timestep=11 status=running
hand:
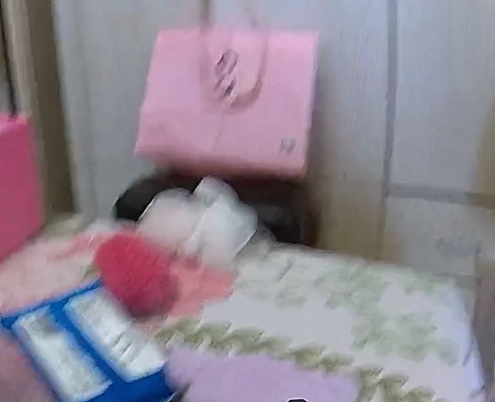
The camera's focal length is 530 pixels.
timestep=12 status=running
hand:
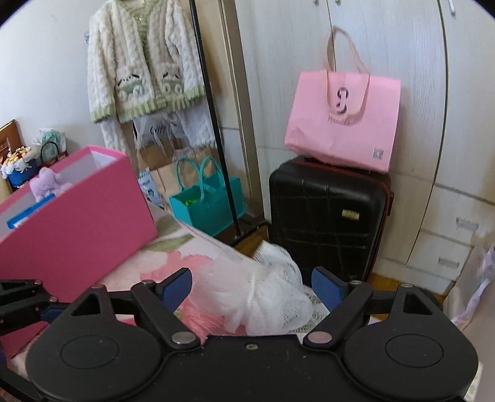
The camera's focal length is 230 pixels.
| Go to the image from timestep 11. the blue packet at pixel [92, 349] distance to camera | 288 mm |
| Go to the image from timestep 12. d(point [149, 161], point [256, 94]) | 871 mm |
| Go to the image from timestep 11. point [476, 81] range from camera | 966 mm |
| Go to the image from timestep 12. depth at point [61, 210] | 161 mm |
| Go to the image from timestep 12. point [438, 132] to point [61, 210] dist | 819 mm |
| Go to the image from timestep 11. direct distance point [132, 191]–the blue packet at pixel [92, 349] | 719 mm |
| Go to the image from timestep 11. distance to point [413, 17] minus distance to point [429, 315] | 575 mm |
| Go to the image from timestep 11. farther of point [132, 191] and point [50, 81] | Point [50, 81] |
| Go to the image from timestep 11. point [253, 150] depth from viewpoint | 935 mm |
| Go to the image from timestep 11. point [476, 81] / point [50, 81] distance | 1035 mm |
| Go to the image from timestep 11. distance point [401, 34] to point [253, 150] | 374 mm |
